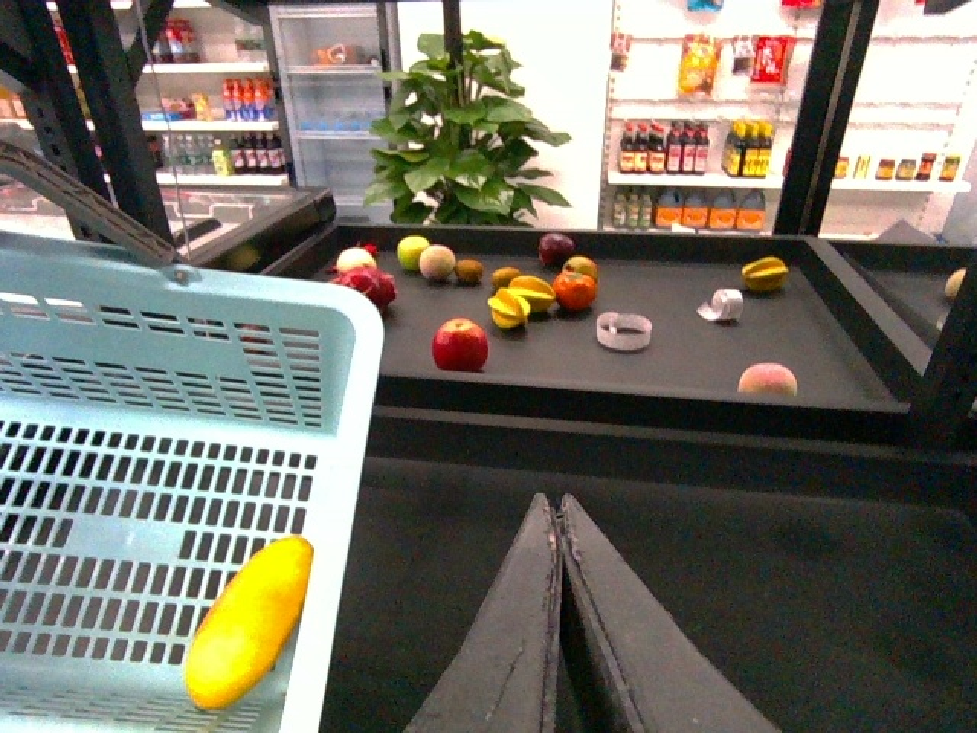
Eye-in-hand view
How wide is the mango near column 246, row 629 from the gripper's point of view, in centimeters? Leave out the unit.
5.5
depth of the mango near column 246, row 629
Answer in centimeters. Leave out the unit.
39.2
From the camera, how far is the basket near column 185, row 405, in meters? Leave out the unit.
0.494
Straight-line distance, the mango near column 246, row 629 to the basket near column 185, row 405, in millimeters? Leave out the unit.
196
